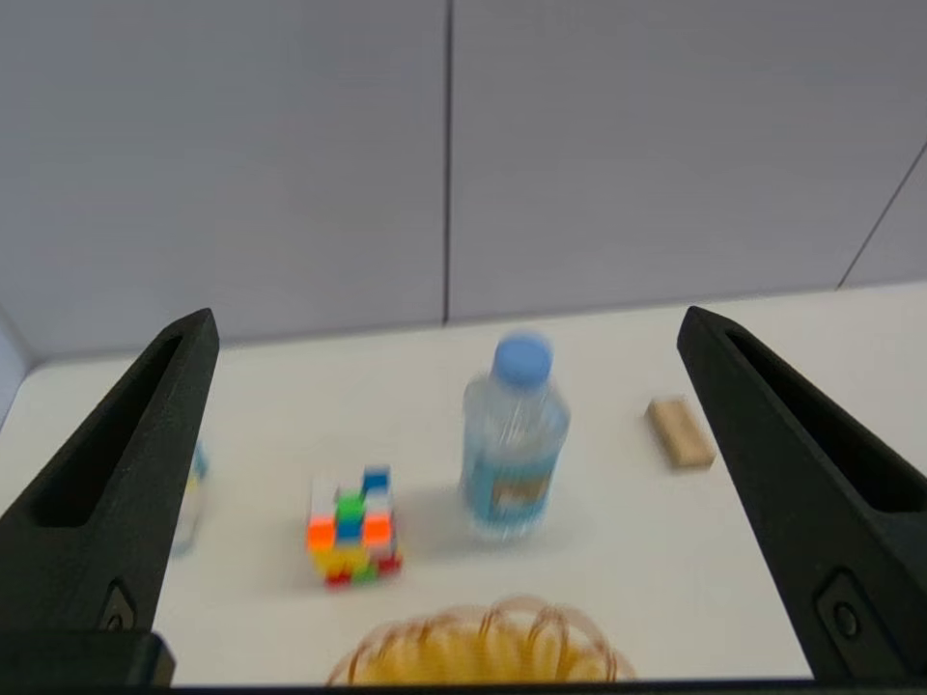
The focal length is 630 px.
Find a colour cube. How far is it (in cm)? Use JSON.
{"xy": [351, 524], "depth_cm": 41.5}
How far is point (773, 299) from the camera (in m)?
0.637
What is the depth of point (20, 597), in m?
0.064
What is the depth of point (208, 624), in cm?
43.0
